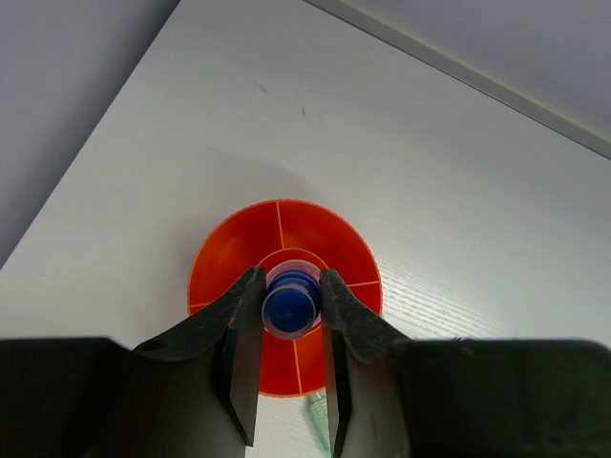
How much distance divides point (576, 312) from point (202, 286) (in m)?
0.41

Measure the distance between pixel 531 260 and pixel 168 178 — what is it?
41.0 centimetres

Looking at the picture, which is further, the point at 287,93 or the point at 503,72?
the point at 503,72

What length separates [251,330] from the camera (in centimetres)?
10.5

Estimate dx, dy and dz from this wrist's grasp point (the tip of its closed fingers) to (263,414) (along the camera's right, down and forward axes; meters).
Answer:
(-0.035, 0.152, 0.197)

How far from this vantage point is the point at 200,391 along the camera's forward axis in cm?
5.9

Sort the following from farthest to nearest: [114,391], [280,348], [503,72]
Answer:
[503,72]
[280,348]
[114,391]

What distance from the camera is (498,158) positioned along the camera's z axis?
0.45 meters

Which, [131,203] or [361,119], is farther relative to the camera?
[361,119]

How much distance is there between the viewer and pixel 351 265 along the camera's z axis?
0.31 metres

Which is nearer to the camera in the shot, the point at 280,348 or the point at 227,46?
the point at 280,348

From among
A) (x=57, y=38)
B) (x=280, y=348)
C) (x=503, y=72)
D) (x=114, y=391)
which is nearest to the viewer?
(x=114, y=391)

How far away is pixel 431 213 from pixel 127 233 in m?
0.32

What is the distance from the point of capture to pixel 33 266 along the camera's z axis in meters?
0.34

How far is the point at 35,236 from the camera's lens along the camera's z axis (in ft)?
1.13

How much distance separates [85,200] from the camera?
0.36 meters

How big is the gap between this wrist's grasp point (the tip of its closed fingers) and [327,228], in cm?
16.1

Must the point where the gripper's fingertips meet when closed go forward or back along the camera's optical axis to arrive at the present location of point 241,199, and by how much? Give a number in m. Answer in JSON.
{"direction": "forward", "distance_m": 0.235}

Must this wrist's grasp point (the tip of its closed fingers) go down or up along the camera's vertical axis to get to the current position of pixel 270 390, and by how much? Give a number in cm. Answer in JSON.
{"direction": "down", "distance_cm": 9.6}

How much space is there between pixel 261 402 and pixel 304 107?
12.23 inches

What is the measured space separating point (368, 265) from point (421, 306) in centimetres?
13.0

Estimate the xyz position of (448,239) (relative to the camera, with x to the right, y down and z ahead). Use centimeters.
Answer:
(15.6, 0.5, 41.4)

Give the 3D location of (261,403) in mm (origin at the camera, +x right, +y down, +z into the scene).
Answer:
(-44, 158, 348)

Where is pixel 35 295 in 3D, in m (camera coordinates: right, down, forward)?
(-0.248, 0.055, 0.336)

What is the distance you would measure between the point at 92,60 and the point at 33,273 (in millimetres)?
211

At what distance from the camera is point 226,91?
407mm

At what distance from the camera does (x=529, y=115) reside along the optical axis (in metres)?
0.48
